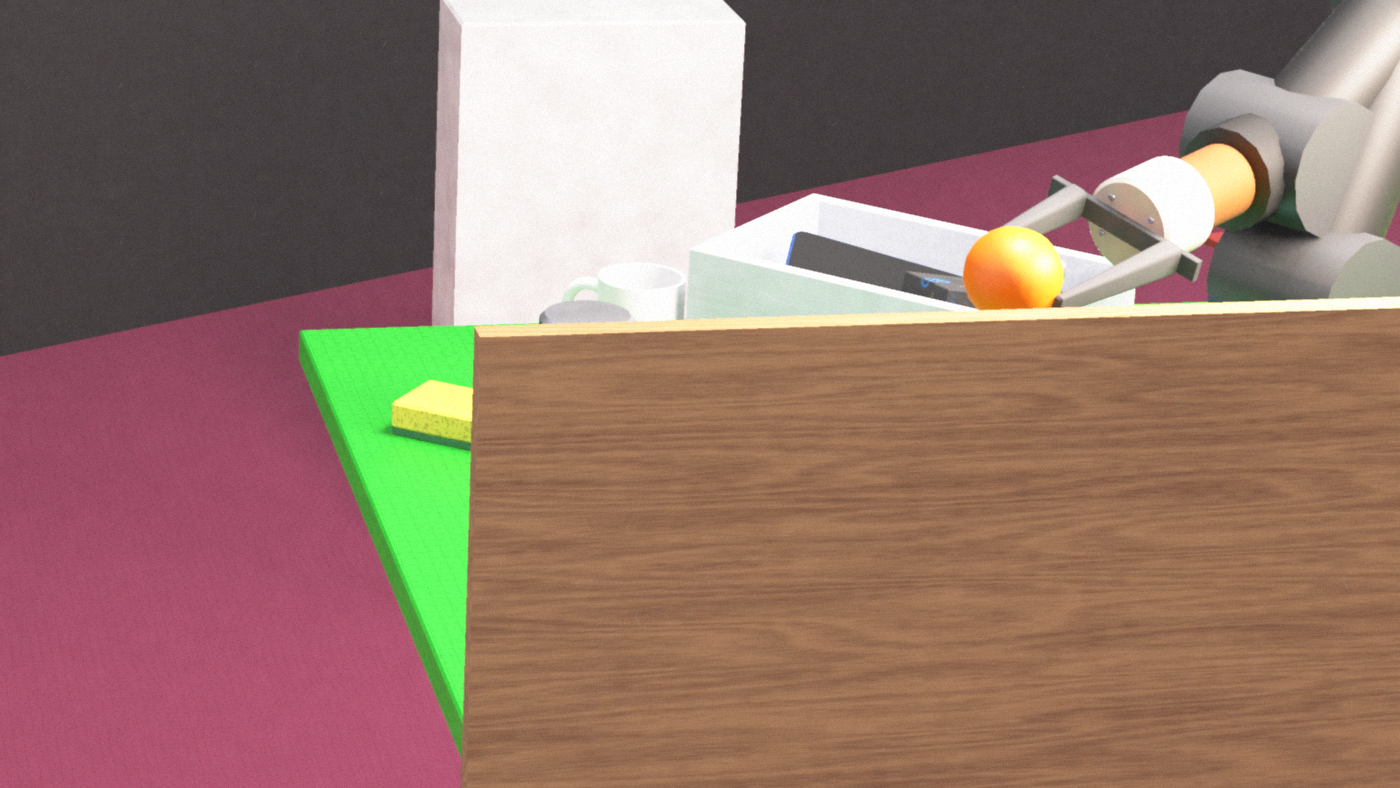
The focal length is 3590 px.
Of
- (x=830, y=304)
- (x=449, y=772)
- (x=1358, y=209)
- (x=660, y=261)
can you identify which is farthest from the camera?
(x=660, y=261)

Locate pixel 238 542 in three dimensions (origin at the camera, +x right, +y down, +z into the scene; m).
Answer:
(-0.642, 0.207, 5.000)

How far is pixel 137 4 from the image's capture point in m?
5.648

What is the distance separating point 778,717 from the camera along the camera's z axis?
2.274 metres

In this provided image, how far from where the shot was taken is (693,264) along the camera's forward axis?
112.99 inches

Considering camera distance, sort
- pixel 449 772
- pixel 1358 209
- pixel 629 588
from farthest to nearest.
1. pixel 449 772
2. pixel 1358 209
3. pixel 629 588

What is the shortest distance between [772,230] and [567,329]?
81.2 cm

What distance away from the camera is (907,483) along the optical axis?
223.9 centimetres

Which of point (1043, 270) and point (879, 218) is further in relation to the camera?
point (879, 218)

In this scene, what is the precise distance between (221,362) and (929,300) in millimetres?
3065

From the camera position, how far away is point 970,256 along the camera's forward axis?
236.0 cm

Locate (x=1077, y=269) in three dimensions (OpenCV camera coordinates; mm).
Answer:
(305, -101, 2902)

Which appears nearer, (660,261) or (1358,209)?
(1358,209)

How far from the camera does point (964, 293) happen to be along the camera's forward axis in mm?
2812

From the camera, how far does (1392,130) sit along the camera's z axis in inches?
100.91

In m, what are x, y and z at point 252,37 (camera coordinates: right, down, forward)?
(-0.724, -0.577, 5.813)

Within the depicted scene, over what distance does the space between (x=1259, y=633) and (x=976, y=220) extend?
4316mm

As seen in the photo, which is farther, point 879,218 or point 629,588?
point 879,218

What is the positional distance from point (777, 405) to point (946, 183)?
4.681m

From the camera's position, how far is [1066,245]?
6506 millimetres

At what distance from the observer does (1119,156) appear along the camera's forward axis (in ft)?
23.230

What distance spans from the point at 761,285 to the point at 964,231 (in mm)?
206

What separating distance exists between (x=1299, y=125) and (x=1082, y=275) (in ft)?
1.314
